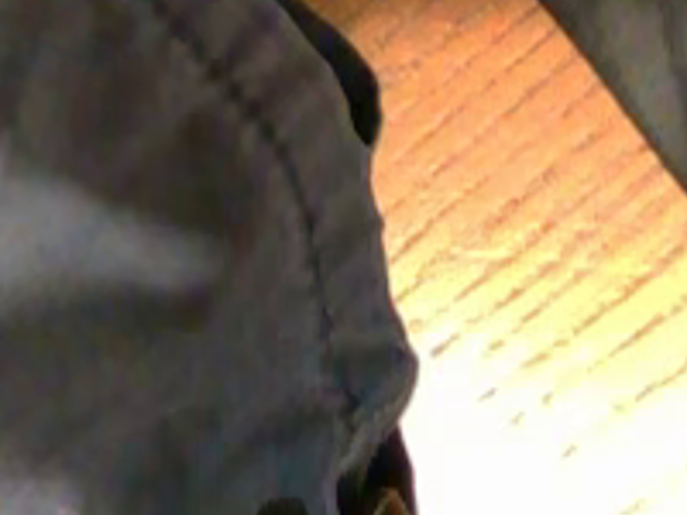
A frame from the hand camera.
depth of pixel 53,475 = 186 mm.
depth of pixel 602,121 = 168 mm.
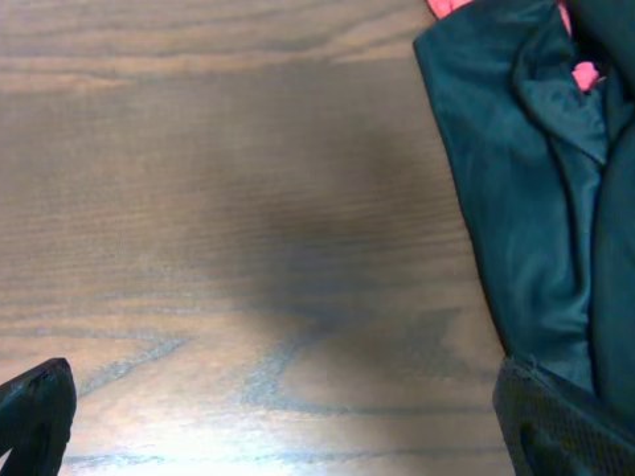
depth of pixel 204,333 = 244 mm.
depth of pixel 293,184 = 277 mm.
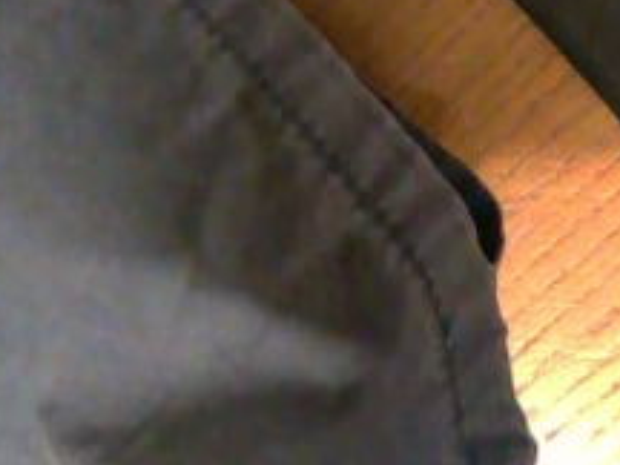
depth of pixel 104,288 = 185 mm.
depth of pixel 618,162 = 161 mm.
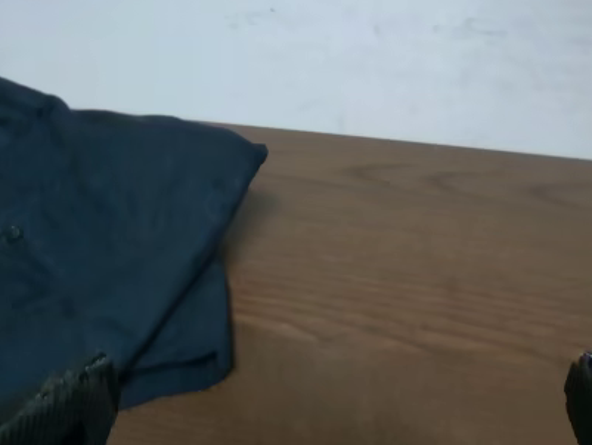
depth of pixel 16,42 = 654 mm.
depth of pixel 267,433 = 270 mm.
